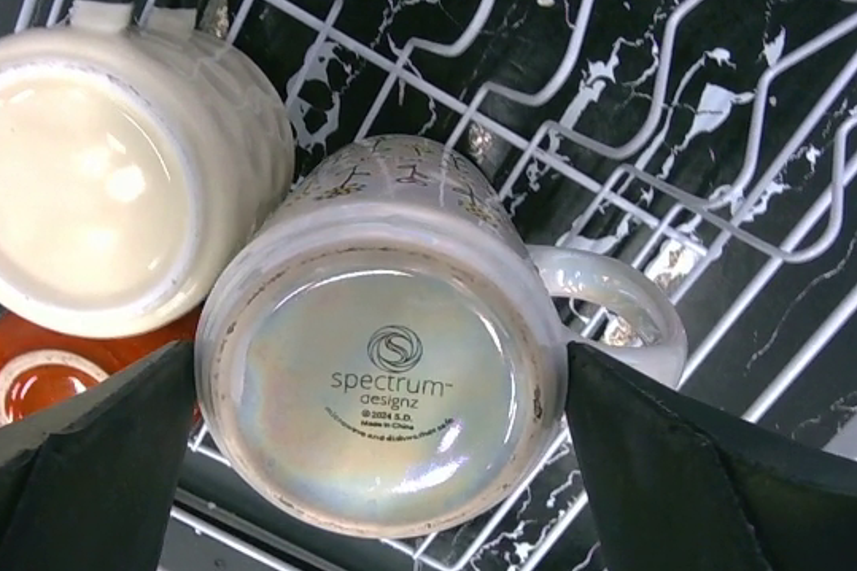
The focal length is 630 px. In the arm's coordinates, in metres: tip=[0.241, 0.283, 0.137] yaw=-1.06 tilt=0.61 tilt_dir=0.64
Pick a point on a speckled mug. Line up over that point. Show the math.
Speckled mug: at (380, 380)
Where the gripper would land: (378, 356)
Gap right in the image ~ 0.002 m
Gap up in the image ~ 0.001 m
Image right, in the arm's axes = (cos(yaw), sin(yaw)) = (cos(-1.06), sin(-1.06)) = (0.489, -0.872)
Image up, in the arm's axes = (-sin(yaw), cos(yaw)) = (0.872, 0.489)
Move = gap right * image right + gap up * image up = 0.002 * (0.489, -0.872) + 0.001 * (0.872, 0.489) = (0.002, -0.001) m
Target = tip + move = (0.241, 0.283) + (0.002, -0.001) = (0.243, 0.282) m
Length of the move = sqrt(0.002**2 + (-0.001)**2) = 0.002 m
Lined up to begin with (within 0.02 m)? 0.002 < 0.02, so yes
